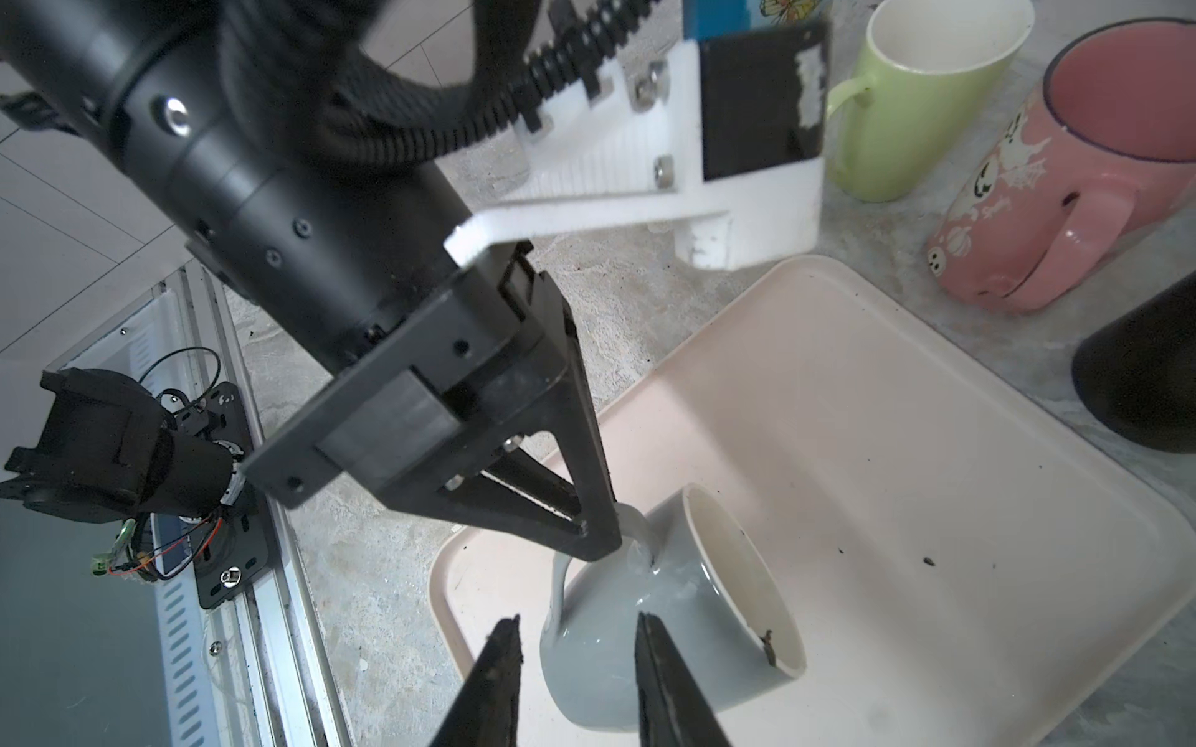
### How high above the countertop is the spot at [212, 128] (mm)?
268

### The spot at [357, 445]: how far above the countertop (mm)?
238

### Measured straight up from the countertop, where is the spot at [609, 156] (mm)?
239

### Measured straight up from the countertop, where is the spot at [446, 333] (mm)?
248

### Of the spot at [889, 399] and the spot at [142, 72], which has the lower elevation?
spot at [889, 399]

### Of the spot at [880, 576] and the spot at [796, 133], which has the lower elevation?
spot at [880, 576]

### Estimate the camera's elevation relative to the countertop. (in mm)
306

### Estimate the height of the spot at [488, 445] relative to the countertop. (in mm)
208

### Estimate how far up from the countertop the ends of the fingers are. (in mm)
203

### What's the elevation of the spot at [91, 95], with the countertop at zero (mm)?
276

